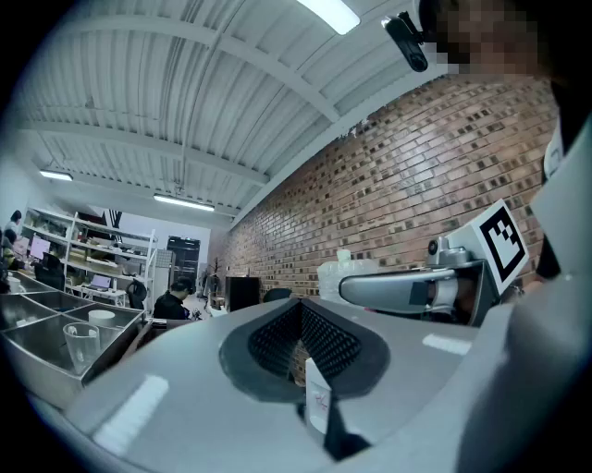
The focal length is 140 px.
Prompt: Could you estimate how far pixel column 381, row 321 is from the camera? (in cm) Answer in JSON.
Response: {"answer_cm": 6.2}

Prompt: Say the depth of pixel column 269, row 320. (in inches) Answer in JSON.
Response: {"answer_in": 2.7}

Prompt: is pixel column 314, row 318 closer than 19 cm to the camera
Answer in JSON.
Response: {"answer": true}

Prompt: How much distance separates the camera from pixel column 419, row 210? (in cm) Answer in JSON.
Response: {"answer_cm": 91.3}

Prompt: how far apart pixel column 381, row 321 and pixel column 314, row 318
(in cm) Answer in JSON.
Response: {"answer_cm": 4.2}

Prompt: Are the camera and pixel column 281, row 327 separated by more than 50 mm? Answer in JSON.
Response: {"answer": true}

